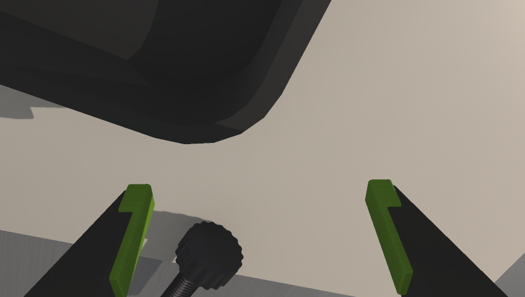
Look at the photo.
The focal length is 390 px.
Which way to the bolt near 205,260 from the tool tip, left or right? left
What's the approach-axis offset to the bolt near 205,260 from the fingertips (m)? 0.019
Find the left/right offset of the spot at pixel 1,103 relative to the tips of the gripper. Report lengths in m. left by 0.098
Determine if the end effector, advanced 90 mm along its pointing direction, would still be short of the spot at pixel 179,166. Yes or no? no
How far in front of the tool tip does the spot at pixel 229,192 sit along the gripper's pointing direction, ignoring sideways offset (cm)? 4.2
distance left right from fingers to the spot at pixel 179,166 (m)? left by 0.034
